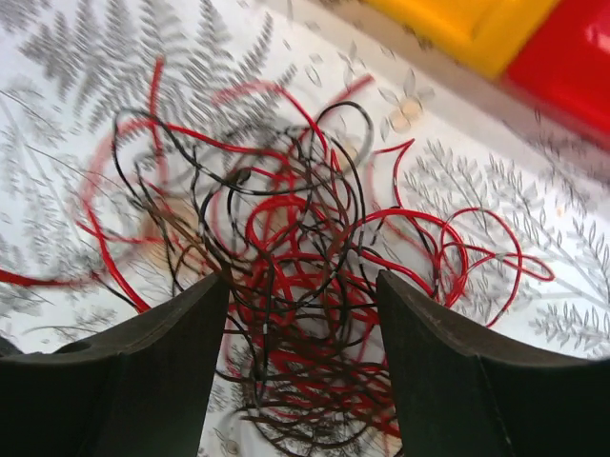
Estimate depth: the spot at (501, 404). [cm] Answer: 5.7
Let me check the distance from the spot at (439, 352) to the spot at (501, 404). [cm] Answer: 2.6
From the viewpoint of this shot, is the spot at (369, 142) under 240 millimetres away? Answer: yes
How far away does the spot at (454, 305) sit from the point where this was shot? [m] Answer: 0.172
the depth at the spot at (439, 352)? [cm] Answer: 8.3
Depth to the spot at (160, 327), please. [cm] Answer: 8.8
